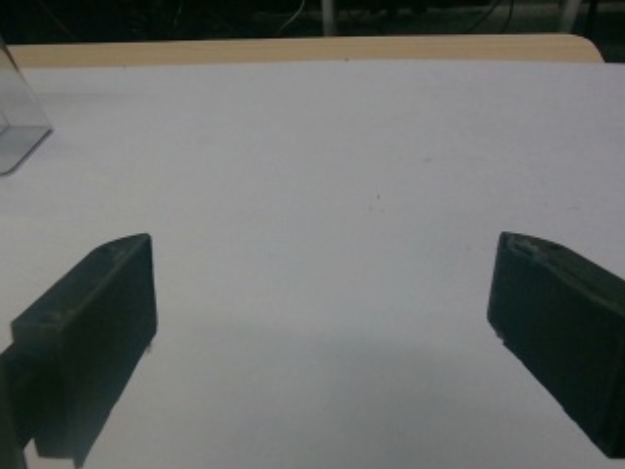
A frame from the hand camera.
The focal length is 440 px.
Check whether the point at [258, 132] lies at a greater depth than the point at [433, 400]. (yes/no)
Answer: yes
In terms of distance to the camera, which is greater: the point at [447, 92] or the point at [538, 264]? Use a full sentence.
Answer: Measured from the camera, the farther of the point at [447, 92] and the point at [538, 264] is the point at [447, 92].
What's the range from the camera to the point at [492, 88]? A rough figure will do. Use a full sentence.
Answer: Seen from the camera, the point at [492, 88] lies at a depth of 30 cm.
